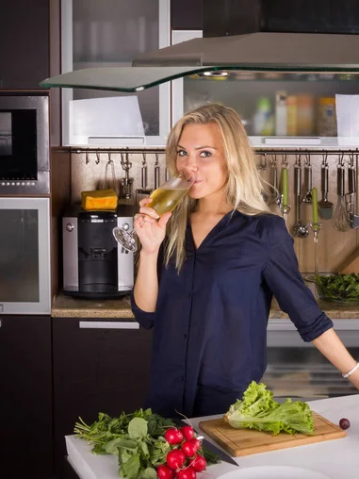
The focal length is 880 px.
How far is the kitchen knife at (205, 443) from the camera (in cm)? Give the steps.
Edge pixels: (174, 418), (234, 465)
True size parallel to the image plane ≈ 16.9 cm
Size in the image = √((234 - 174)² + (465 - 418)²) = 76 px
Distance = focal length · true size / size in the image = 880 · 16.9 / 76 = 195.7 cm
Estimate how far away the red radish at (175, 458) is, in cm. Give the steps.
Edge pixels: (175, 448), (175, 470)
True size parallel to the image plane ≈ 4.3 cm
Size in the image = 470 - 448 = 22 px
Distance = focal length · true size / size in the image = 880 · 4.3 / 22 = 172.0 cm
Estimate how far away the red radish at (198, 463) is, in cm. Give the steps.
Edge pixels: (198, 454), (198, 472)
True size parallel to the image plane ≈ 3.7 cm
Size in the image = 472 - 454 = 18 px
Distance = focal length · true size / size in the image = 880 · 3.7 / 18 = 180.9 cm
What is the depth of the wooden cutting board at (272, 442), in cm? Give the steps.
Edge pixels: (210, 438), (344, 430)
True size parallel to the image plane ≈ 30.8 cm
Size in the image = √((344 - 210)² + (438 - 430)²) = 134 px
Distance = focal length · true size / size in the image = 880 · 30.8 / 134 = 202.3 cm
